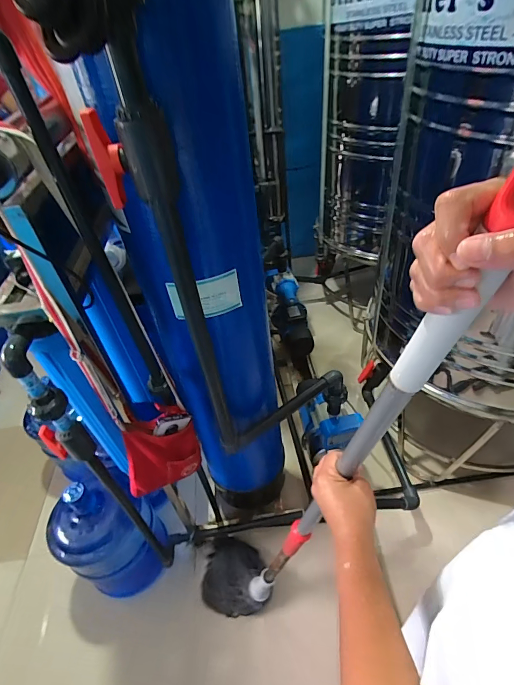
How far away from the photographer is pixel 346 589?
36.6cm

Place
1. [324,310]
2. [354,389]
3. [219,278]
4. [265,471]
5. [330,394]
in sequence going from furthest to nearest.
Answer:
[324,310] > [354,389] > [265,471] > [330,394] > [219,278]

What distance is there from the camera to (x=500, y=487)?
1.264m

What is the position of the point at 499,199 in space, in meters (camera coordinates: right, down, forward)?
(0.136, -0.080, 0.206)

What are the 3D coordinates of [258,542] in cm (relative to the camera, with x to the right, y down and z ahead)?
(0.6, 66.1, 121.4)

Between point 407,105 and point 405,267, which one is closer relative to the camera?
point 407,105

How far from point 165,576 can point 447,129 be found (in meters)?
1.419

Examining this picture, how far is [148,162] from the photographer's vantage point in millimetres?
427

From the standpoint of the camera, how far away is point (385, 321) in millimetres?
1153

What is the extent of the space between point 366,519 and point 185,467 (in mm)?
501

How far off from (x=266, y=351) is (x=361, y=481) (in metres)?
0.601

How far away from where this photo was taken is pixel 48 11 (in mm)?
256

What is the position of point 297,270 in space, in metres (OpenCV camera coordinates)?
(0.283, -0.500, 2.562)

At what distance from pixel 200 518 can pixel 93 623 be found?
16.38 inches

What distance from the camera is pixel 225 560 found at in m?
1.123

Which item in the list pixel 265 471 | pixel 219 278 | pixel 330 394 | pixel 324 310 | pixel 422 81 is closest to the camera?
pixel 219 278

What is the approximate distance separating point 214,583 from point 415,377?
3.506 feet

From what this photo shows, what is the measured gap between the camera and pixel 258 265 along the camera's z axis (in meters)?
0.822

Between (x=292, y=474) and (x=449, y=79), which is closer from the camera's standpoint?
(x=449, y=79)

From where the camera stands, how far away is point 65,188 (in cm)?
49.1

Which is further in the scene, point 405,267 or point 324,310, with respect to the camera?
point 324,310

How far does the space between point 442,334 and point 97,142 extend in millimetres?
404

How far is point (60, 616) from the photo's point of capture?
5.070 ft
